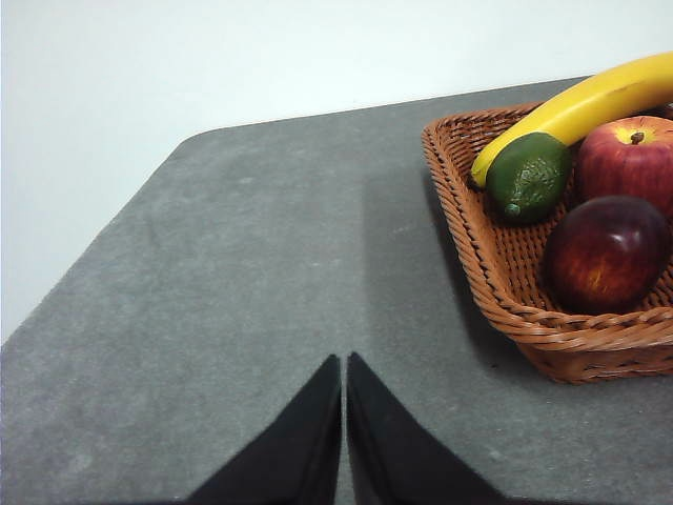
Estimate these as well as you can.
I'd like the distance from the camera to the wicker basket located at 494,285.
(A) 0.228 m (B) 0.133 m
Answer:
A
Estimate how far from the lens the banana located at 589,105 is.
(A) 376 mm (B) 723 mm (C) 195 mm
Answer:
A
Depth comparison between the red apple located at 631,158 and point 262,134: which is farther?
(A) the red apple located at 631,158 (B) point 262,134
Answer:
B
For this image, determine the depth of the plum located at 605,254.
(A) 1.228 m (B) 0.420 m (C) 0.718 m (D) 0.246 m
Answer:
D
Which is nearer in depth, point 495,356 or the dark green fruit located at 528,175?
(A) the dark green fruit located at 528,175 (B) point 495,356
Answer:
B
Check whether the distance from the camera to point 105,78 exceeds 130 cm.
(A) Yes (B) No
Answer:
B
